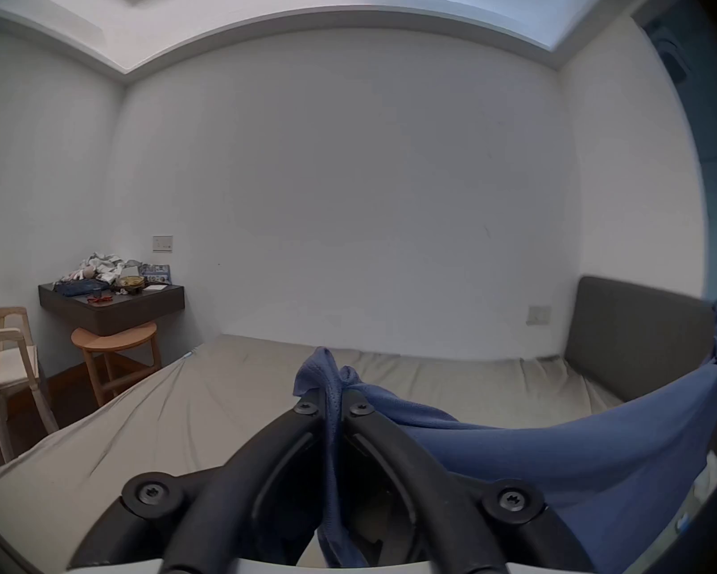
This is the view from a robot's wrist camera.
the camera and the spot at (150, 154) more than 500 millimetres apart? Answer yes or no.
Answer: Yes.
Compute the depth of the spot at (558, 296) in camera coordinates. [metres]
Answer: 1.159 metres.
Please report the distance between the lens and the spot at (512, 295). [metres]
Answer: 1.172 metres.
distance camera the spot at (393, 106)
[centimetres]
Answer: 105.8 centimetres.
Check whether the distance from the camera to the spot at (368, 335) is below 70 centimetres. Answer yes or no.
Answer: No.
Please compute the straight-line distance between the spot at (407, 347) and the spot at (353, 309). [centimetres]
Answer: 33.4 centimetres.
